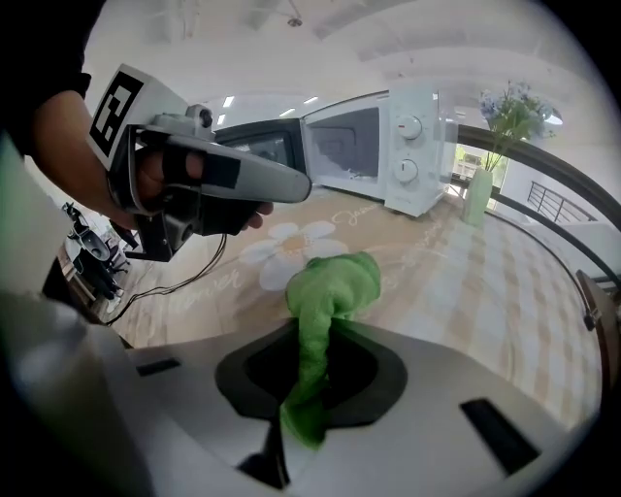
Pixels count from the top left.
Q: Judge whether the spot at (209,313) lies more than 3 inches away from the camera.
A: Yes.
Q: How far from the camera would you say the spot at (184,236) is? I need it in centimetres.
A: I'd estimate 11.1 centimetres.
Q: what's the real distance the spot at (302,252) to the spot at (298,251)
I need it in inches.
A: approx 0.3 inches
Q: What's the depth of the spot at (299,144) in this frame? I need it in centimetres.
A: Somewhere near 45.1 centimetres.
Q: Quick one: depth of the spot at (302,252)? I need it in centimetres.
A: About 22.6 centimetres.
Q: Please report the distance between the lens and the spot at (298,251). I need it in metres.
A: It's about 0.228 metres away.
